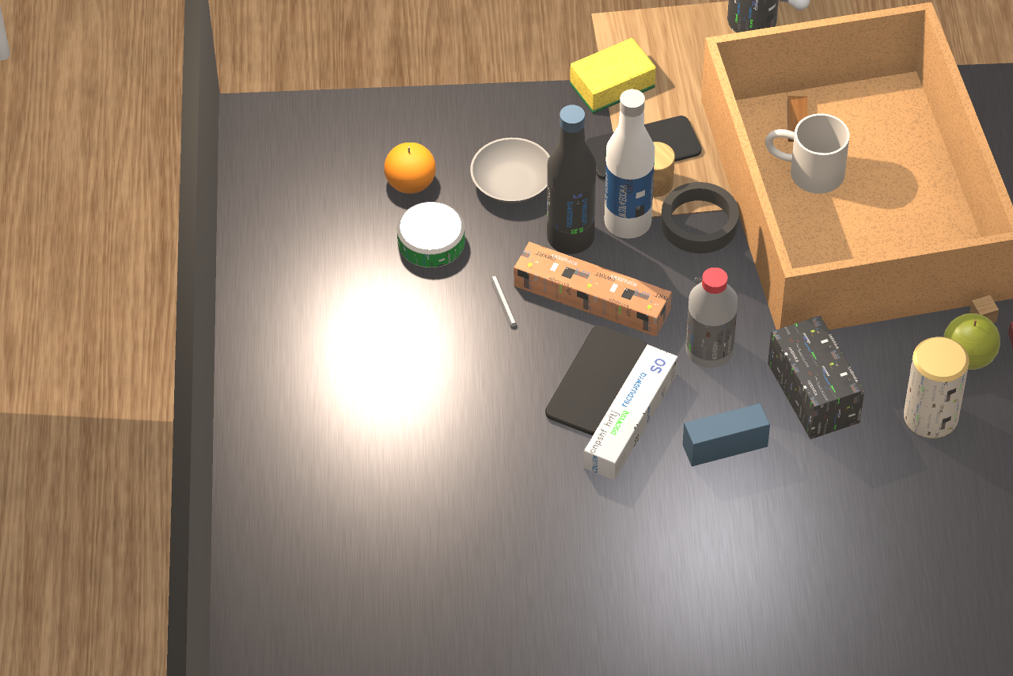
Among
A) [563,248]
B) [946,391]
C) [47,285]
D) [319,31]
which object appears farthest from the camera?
[319,31]

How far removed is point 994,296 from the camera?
12.379ft

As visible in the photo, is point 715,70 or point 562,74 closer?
point 715,70

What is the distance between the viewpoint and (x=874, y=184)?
153.33 inches

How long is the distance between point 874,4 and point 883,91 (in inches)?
46.55

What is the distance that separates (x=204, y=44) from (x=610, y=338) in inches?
24.51

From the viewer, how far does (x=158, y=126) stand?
16.370ft

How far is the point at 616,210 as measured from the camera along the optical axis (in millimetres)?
3810

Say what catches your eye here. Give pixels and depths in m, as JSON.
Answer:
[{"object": "phone", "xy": [594, 379], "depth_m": 3.706}]

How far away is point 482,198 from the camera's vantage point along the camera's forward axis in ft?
12.77

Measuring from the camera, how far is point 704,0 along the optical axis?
5.15 meters

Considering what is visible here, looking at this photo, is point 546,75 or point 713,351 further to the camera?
point 546,75

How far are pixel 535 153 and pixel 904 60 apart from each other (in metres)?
0.51

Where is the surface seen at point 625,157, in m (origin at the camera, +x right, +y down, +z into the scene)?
(0.146, -0.221, 3.732)

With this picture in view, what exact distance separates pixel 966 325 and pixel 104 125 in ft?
5.96

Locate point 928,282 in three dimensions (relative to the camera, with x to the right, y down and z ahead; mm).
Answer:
(516, -68, 3721)

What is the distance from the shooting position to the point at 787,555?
11.678ft

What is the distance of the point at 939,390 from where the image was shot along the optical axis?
140.86 inches
